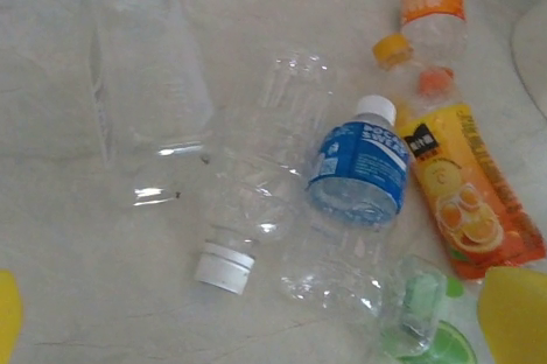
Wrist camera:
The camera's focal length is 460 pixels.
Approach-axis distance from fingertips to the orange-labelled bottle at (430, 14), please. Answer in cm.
35.6 cm

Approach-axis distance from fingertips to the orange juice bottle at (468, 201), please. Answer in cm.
19.8 cm

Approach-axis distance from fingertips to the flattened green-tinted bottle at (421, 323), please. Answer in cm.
11.6 cm

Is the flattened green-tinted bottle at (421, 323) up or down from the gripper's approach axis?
Down

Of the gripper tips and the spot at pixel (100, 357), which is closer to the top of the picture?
The gripper tips

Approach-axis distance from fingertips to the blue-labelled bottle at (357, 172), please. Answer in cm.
17.7 cm

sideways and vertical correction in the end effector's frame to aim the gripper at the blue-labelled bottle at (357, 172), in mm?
Right by 70 mm and down by 83 mm

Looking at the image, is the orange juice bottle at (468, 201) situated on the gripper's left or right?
Right

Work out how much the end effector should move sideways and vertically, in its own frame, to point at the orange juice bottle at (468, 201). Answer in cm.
Right by 15.9 cm and down by 12.2 cm

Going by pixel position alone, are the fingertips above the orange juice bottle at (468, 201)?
No

